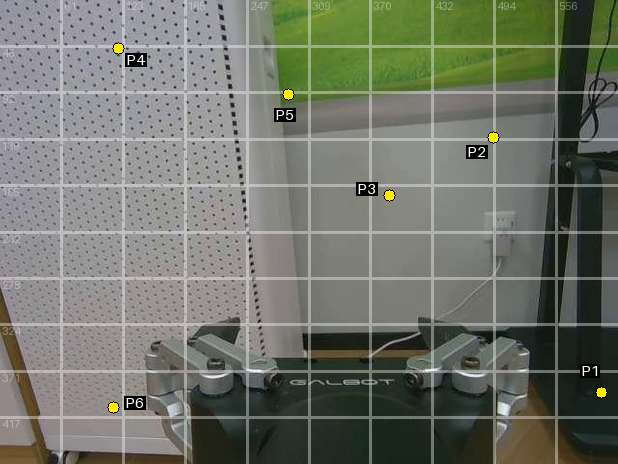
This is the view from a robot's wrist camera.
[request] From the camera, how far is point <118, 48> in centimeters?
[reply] 58.5
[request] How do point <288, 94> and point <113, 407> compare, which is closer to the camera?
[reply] point <113, 407>
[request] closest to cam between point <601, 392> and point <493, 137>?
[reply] point <601, 392>
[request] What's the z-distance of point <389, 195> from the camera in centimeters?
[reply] 108.8
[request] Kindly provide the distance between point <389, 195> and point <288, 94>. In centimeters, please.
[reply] 39.9
